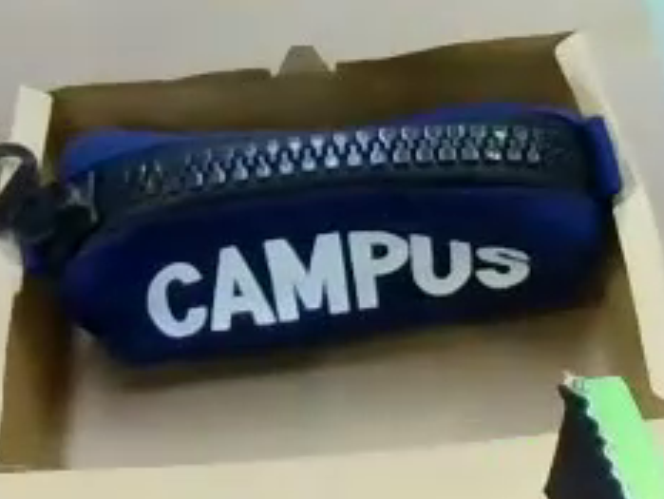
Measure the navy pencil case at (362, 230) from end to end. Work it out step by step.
Physical span ≈ 21.4 cm
Endpoints: (24, 255), (609, 213)
Span in the image = sqrt((609 - 24)^2 + (255 - 213)^2) = 587 px
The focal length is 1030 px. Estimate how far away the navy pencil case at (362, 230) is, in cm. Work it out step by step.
Depth = focal length * physical span / span in the image = 1030 * 21.4 / 587 = 37.6 cm
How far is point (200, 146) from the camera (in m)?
0.361
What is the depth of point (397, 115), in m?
0.440
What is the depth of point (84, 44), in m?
0.580
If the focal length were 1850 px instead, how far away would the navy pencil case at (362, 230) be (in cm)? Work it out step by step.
Depth = focal length * physical span / span in the image = 1850 * 21.4 / 587 = 67.4 cm
